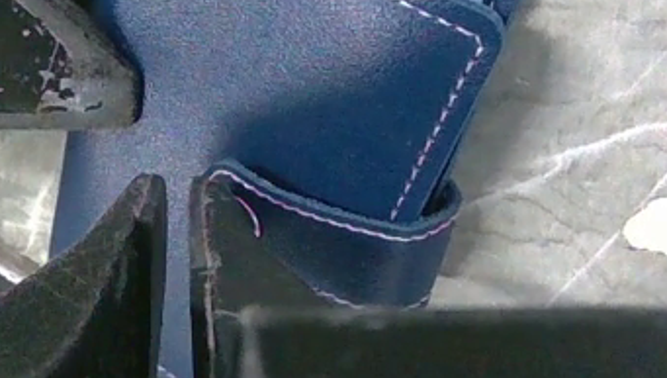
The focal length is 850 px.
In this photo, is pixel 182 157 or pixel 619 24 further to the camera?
pixel 182 157

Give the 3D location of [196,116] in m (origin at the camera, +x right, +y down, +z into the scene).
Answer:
(-0.025, -0.013, 0.154)

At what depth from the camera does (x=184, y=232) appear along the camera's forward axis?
0.533ft

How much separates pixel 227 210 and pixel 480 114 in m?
0.05

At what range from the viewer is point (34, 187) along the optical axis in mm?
216

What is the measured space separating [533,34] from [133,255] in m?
0.07

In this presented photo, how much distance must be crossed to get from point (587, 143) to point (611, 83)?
0.01 metres

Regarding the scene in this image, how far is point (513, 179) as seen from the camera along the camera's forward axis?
0.15m

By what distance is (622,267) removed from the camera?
14.5 centimetres

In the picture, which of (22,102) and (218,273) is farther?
(22,102)

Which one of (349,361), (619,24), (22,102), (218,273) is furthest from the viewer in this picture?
(22,102)

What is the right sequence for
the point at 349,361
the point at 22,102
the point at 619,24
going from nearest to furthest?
the point at 349,361 < the point at 619,24 < the point at 22,102

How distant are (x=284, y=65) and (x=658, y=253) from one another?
6.5cm

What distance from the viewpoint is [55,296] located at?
3.49 inches

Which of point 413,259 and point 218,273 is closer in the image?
point 218,273

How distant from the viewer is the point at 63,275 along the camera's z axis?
0.10 meters

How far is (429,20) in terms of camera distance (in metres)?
0.13

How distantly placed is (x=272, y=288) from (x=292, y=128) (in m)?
0.05

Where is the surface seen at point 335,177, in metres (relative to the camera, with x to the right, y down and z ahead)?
(0.000, -0.002, 0.143)

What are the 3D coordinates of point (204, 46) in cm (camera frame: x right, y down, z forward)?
(-2.3, -2.5, 14.6)

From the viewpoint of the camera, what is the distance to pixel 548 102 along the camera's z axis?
14.0 cm

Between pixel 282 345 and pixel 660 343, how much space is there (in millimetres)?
15

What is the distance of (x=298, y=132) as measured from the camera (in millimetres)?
144
